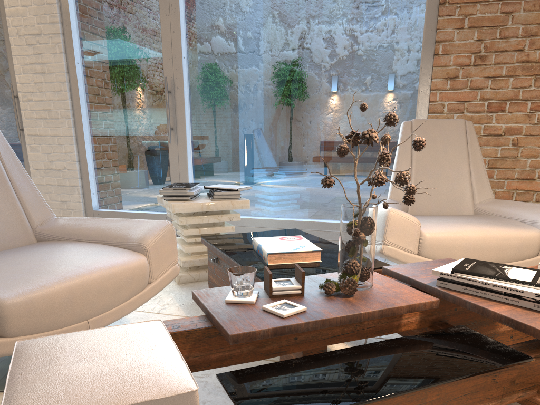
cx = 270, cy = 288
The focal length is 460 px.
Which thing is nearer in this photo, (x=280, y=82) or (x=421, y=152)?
(x=421, y=152)

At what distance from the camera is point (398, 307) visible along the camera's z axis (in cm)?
139

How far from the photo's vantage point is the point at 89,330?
1159 mm

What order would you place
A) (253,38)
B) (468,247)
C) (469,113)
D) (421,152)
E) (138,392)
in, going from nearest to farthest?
(138,392)
(468,247)
(421,152)
(469,113)
(253,38)

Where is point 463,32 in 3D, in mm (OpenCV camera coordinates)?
(1281, -1690, 3038)

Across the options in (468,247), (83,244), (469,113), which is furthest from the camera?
(469,113)

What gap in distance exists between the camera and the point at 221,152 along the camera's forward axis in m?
3.85

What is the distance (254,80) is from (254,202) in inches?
37.5

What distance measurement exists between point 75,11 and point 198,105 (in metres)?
1.32

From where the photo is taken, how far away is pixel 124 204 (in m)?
4.27

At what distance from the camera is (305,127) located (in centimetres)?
360

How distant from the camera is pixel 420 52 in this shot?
3.23 meters

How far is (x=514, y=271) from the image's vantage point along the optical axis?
1.49 metres

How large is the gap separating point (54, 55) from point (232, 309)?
3712 mm

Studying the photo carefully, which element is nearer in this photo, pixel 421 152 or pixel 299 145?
pixel 421 152

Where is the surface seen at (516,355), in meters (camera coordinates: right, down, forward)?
(0.66, 0.18, 1.23)

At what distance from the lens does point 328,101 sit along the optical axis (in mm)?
3497

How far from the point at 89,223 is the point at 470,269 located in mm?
1602

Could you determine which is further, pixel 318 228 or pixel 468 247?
pixel 318 228

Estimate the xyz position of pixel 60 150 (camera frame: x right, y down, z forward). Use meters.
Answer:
(-1.90, -1.25, 4.18)

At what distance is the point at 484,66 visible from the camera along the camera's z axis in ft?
10.0

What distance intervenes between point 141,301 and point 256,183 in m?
2.22

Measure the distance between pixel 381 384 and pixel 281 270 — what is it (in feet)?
3.01
